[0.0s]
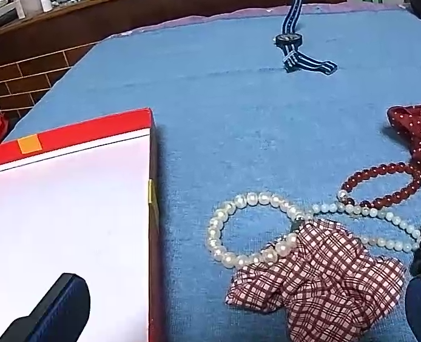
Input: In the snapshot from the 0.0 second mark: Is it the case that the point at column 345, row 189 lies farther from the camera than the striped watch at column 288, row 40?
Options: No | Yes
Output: No
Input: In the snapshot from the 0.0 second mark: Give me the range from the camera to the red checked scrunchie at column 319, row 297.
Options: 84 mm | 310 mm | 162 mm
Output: 162 mm
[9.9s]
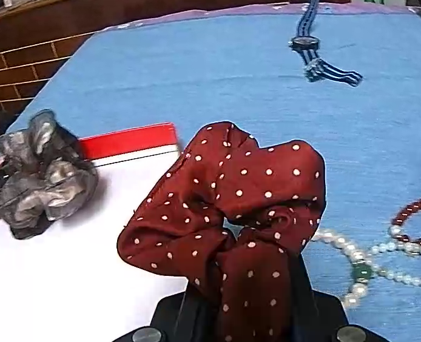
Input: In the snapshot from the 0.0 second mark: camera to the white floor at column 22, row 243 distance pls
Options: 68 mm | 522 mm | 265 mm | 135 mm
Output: 265 mm
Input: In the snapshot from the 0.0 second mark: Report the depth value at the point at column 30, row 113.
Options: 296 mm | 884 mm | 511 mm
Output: 511 mm
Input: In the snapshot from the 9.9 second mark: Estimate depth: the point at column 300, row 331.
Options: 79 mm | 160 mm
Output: 79 mm
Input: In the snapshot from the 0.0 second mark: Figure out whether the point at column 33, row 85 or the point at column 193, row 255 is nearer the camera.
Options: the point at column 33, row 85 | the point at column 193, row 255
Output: the point at column 193, row 255
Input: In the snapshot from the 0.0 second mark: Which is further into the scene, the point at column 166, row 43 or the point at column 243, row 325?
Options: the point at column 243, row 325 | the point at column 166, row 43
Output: the point at column 166, row 43
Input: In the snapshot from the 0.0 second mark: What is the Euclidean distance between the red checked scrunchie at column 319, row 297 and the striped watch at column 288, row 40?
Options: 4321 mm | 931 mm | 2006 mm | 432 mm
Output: 432 mm
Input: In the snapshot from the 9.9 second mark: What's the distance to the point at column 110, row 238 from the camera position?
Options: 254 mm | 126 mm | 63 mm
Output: 254 mm
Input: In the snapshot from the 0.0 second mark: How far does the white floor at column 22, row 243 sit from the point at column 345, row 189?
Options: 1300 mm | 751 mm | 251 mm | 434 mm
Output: 251 mm
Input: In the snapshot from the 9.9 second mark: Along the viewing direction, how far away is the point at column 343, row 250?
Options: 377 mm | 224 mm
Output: 224 mm
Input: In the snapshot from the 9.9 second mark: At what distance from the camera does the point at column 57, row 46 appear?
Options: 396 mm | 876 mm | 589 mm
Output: 876 mm
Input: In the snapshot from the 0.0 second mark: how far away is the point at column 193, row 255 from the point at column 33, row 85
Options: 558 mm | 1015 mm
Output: 1015 mm
